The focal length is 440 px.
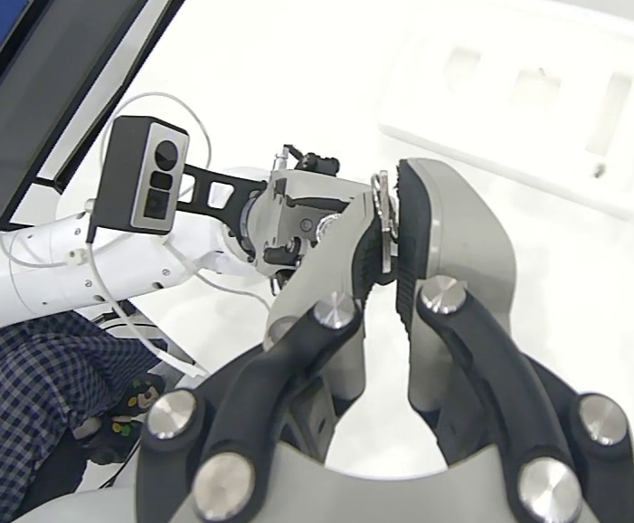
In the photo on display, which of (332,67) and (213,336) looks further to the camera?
(213,336)

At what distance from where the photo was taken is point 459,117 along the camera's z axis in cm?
45.4

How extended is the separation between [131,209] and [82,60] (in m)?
1.005

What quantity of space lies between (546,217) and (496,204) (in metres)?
0.058

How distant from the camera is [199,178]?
1.087 feet

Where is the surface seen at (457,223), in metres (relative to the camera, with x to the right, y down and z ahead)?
(0.033, -0.009, 0.100)

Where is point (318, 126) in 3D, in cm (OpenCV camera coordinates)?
(-0.3, -17.7, 56.0)

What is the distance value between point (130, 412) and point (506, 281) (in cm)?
133.2

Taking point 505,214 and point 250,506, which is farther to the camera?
point 505,214

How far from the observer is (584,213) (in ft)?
1.396

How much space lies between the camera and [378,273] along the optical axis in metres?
0.122

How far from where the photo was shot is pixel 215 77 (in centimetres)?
62.6

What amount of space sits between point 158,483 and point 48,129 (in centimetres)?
121.6

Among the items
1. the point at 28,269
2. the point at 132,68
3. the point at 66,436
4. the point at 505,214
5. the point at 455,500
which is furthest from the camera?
the point at 132,68

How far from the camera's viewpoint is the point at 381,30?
0.525 meters

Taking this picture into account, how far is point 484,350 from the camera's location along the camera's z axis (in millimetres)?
75

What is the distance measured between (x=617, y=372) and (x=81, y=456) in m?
0.949

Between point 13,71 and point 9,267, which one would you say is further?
point 13,71

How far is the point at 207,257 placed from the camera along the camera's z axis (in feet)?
1.307

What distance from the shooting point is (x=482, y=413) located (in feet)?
0.239

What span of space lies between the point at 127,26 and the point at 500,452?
3.973 feet

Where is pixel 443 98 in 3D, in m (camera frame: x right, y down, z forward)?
(0.140, -0.188, 0.464)

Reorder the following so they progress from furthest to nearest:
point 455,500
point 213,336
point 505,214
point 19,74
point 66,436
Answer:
1. point 19,74
2. point 66,436
3. point 213,336
4. point 505,214
5. point 455,500
